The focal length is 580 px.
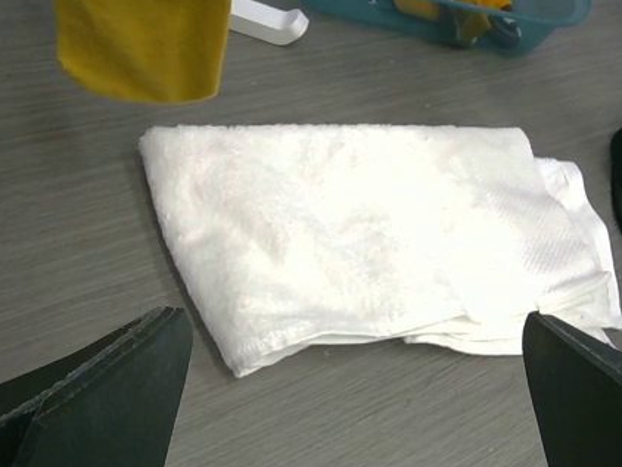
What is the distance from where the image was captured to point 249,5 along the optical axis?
567 mm

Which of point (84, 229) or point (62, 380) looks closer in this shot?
point (62, 380)

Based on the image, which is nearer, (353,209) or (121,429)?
(121,429)

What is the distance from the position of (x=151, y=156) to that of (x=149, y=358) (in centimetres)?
34.3

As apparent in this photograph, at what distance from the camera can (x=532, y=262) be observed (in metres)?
0.475

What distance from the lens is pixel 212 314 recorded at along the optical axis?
1.273 ft

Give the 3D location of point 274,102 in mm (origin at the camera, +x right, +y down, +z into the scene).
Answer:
(-32, -120, 539)

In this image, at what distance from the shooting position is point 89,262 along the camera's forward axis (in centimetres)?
42.6

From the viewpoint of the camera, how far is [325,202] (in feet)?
1.498

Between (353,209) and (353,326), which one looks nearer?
(353,326)

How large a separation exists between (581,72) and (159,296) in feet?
1.819

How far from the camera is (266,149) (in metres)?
0.466

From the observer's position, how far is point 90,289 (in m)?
0.416

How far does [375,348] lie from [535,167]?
0.244 m

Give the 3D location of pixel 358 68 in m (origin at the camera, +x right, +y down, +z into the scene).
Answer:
(0.049, -0.166, 0.586)

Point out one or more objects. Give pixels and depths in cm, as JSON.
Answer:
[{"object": "folded white cloth", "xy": [369, 236], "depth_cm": 44.5}]

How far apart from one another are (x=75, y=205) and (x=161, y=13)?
0.210 metres

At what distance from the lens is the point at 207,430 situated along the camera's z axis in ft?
1.262
